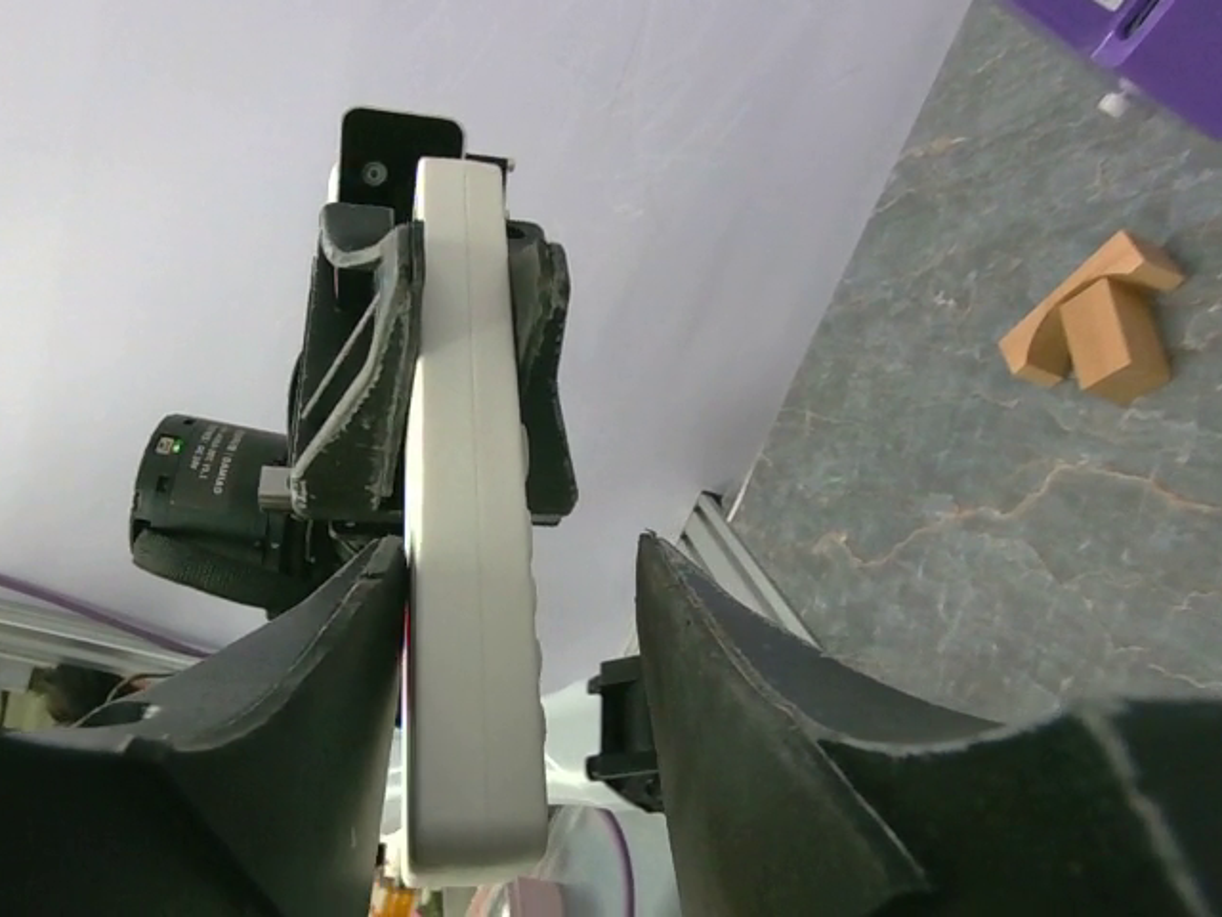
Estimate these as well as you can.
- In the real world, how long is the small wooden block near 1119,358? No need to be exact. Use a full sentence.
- The estimated length of the small wooden block near 1119,358 is 6 centimeters.
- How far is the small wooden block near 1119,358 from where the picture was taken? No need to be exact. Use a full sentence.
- The scene depth at the small wooden block near 1119,358 is 36 centimeters.
